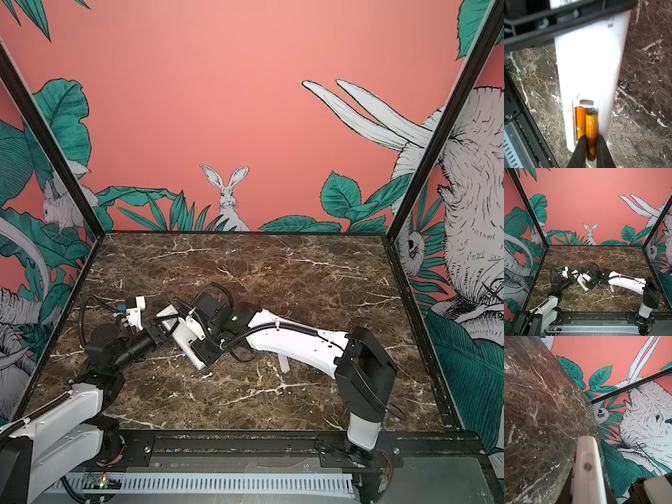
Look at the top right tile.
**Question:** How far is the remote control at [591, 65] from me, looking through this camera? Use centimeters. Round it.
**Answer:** 7 cm

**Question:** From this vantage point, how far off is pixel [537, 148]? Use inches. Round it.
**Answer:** 10 in

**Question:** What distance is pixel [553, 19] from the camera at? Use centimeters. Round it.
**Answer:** 5 cm

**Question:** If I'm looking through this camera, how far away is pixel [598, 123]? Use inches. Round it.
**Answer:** 3 in

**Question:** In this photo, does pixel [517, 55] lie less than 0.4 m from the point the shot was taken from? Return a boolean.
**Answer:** True

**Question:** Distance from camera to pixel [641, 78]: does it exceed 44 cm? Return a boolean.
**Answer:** False

